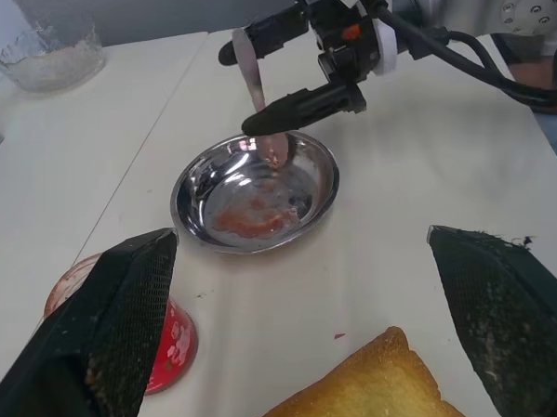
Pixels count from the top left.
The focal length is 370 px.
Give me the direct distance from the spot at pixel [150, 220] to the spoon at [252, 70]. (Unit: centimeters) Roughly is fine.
Approximately 16 cm.
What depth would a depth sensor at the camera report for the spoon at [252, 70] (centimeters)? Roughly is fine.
Approximately 28 cm.
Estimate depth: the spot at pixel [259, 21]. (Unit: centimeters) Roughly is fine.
Approximately 28 cm.
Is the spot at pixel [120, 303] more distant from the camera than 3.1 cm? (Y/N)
Y.
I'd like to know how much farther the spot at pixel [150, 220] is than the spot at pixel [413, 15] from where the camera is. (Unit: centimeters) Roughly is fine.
Approximately 9 cm.
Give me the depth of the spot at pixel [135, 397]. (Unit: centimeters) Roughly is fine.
Approximately 7 cm.
